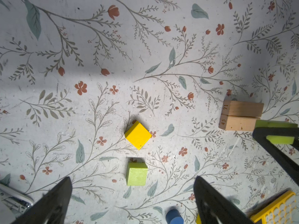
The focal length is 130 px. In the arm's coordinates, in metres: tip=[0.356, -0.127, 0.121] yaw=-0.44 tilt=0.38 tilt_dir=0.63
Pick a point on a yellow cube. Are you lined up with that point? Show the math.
Yellow cube: pixel (138, 135)
Where the gripper would land: (117, 137)
Offset right in the picture ≈ 0.029 m
Offset up in the picture ≈ 0.006 m
Picture right, in the arm's axes = (cos(yaw), sin(yaw)) = (cos(-0.44), sin(-0.44)) = (0.905, -0.426)
Picture up, in the arm's axes = (-sin(yaw), cos(yaw)) = (0.426, 0.905)
Move = offset right · picture right + offset up · picture up = 0.029 · (0.905, -0.426) + 0.006 · (0.426, 0.905) = (0.029, -0.007) m
New position = tip + move = (0.356, -0.127) + (0.029, -0.007) = (0.385, -0.134) m
Length of the move = √(0.029² + (-0.007)²) = 0.030 m
Lined up (within 0.02 m)? 0.030 ≥ 0.02, so no
